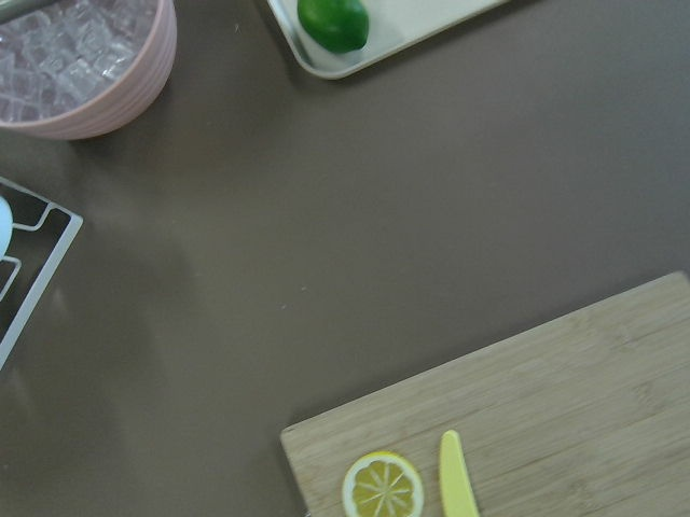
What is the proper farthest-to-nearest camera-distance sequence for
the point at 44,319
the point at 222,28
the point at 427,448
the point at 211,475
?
1. the point at 222,28
2. the point at 44,319
3. the point at 211,475
4. the point at 427,448

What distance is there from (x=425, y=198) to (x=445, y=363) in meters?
0.130

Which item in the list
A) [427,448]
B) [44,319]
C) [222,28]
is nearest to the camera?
[427,448]

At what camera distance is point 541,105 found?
40.8cm

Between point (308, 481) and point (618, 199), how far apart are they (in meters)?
0.315

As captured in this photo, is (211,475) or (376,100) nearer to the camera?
(211,475)

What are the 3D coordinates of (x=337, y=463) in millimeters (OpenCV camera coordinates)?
(-5, 144, 356)

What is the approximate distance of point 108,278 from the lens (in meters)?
0.414

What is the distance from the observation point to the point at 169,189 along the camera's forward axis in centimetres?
42.4

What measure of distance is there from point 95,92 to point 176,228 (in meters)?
0.117

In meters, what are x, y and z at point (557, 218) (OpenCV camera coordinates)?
(0.165, -0.034, 0.390)

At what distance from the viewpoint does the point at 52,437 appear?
15.49 inches

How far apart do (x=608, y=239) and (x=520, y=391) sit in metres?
0.137

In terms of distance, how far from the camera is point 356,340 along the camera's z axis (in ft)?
1.268

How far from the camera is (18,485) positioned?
38.9 centimetres

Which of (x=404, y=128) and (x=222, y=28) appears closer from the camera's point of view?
(x=404, y=128)

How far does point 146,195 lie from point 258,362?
0.172 meters

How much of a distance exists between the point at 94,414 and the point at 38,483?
6.7 cm

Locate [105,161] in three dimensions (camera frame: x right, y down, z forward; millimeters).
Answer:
(-208, -87, 434)

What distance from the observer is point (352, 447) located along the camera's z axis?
0.357 metres

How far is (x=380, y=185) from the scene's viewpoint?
40.8cm

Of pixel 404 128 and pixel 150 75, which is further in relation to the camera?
pixel 404 128

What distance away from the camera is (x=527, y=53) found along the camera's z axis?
16.46 inches
